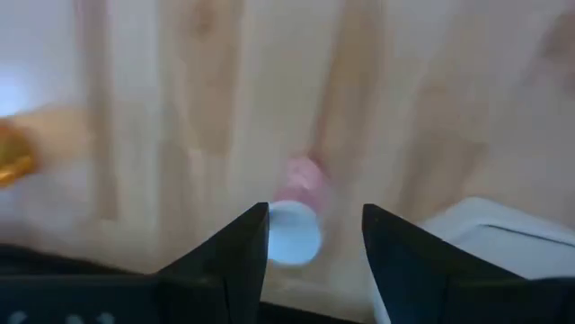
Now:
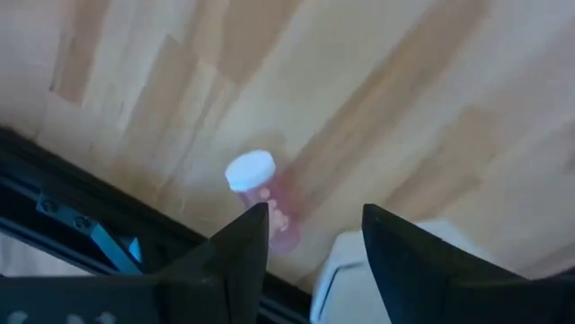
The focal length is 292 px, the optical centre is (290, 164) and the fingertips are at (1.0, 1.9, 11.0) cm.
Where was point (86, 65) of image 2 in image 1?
[113, 187]
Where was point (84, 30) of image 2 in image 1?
[102, 162]
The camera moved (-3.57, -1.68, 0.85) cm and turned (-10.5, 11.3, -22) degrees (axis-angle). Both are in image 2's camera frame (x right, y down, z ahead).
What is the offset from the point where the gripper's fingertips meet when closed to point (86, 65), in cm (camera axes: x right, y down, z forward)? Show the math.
In image 1: (113, 187)
Lens distortion: small
Corrected for the turn = (113, 187) rotated by (10.5, -11.3, 22) degrees = (34, 40)
Disparity in x = 34 − 86 = -52 px
Pixels from centre = 34 − 290 = -256 px
Depth = (focal length × move right − pixels from centre × move ahead) ÷ disparity = (292 × (-3.57) − (-256) × 0.85) ÷ (-52) = (-1042.44 − (-217.6)) ÷ (-52) = -824.84 ÷ (-52) = 15.9 cm
Right of the camera ≈ -11.3 cm
Down from the camera ≈ -5.4 cm
From the fingertips = (right, down, depth) − fingertips = (-11.3, -5.4, 15.9) − (1.0, 1.9, 11.0) = (-12.3, -7.3, 4.9) cm
Is that point where the fingertips would close? no
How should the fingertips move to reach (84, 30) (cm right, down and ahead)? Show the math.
In image 1: (102, 162)
Lens distortion: small
Corrected for the turn = (102, 162) rotated by (10.5, -11.3, 22) degrees = (27, 5)
Disparity in x = 27 − 84 = -57 px
Pixels from centre = 27 − 290 = -263 px
Depth = (focal length × move right − pixels from centre × move ahead) ÷ disparity = (292 × (-3.57) − (-263) × 0.85) ÷ (-57) = (-1042.44 − (-223.55)) ÷ (-57) = -818.89 ÷ (-57) = 14.4 cm
Right of the camera ≈ -10.3 cm
Down from the camera ≈ -6.7 cm
From the fingertips = (right, down, depth) − fingertips = (-10.3, -6.7, 14.4) − (1.0, 1.9, 11.0) = (-11.3, -8.6, 3.4) cm
Is that point where the fingertips would close? no
